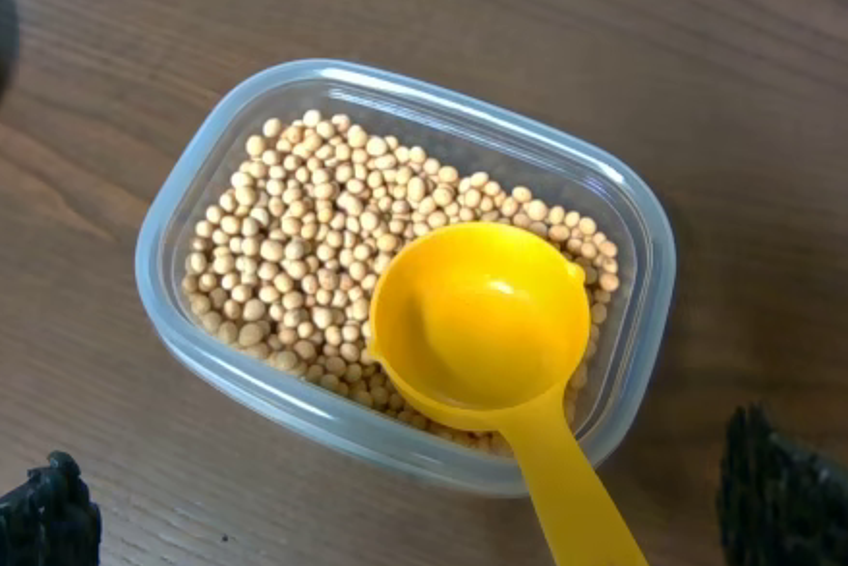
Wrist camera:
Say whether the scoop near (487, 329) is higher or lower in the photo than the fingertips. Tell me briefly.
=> In the photo, the scoop near (487, 329) appears higher than the fingertips.
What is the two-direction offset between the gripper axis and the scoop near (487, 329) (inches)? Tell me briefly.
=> Move the gripper 1.4 inches right and 1.3 inches down.
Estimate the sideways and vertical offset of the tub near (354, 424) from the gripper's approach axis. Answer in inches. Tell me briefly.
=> The gripper should go 0.3 inches left and 1.5 inches down.
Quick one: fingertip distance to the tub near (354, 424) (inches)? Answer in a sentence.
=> Measured at the fingertips, my distance to the tub near (354, 424) is 3.2 inches.
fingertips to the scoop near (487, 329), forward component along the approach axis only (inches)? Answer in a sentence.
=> Along the tool axis, the scoop near (487, 329) sits beyond the tool tip by 4.5 inches.
